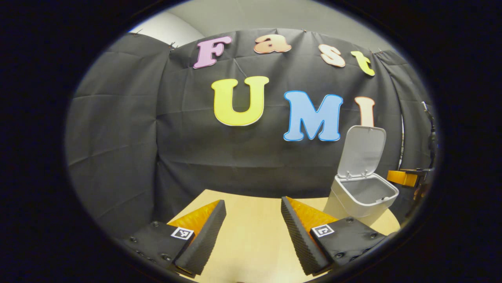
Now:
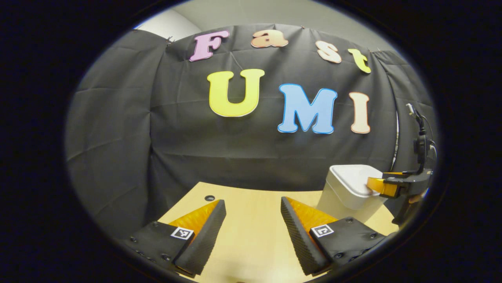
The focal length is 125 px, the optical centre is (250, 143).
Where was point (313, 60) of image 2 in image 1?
[317, 65]
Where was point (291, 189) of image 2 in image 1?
[297, 196]
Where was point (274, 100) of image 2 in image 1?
[280, 108]
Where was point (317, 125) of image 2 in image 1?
[323, 133]
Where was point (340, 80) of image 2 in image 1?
[345, 85]
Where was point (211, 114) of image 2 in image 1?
[216, 123]
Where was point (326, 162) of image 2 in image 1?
[332, 170]
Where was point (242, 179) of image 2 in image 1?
[249, 187]
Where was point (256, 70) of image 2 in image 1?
[260, 78]
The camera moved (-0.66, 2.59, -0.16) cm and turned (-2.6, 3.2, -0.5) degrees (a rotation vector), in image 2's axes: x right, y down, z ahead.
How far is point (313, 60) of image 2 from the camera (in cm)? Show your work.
Same point in image 1: (317, 65)
Lens distortion: too large to triangulate
Estimated depth: about 60.1 cm
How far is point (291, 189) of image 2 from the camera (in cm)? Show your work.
Same point in image 1: (297, 196)
Lens distortion: too large to triangulate
Estimated depth: about 81.9 cm
